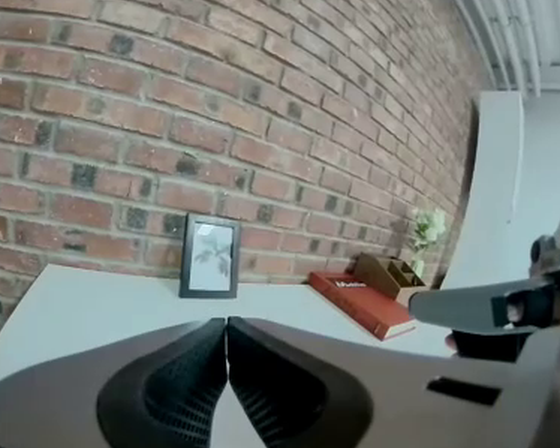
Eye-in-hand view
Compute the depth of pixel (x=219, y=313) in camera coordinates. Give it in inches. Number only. 13.9
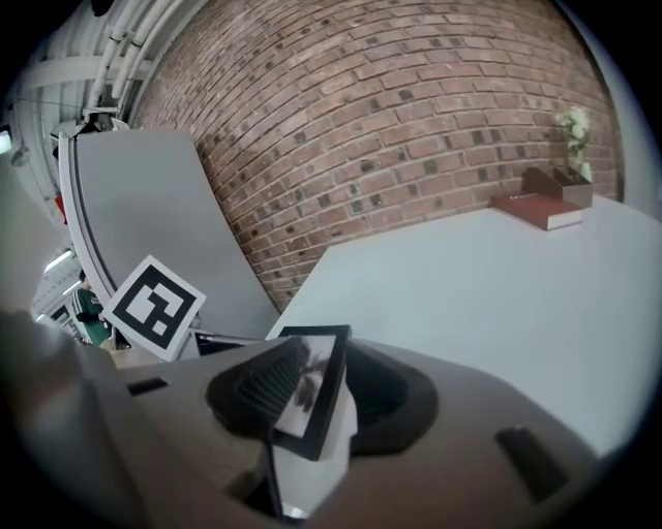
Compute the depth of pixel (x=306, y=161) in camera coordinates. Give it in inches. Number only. 18.4
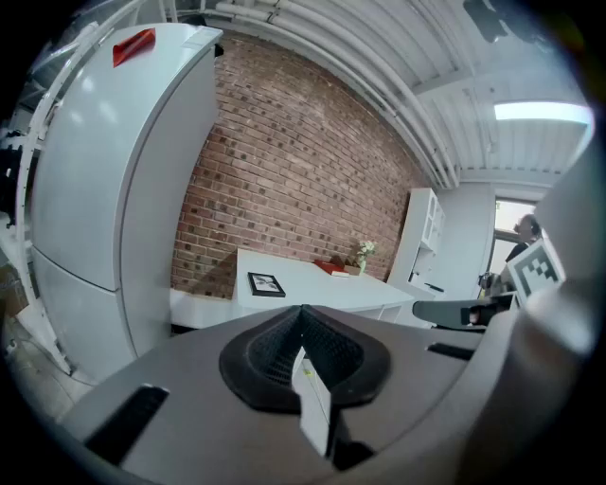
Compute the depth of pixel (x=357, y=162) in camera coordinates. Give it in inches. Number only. 45.0
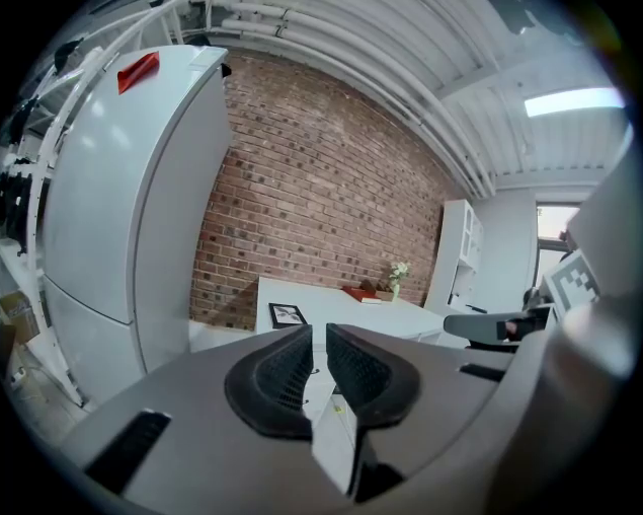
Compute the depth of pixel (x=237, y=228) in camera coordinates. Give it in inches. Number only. 31.6
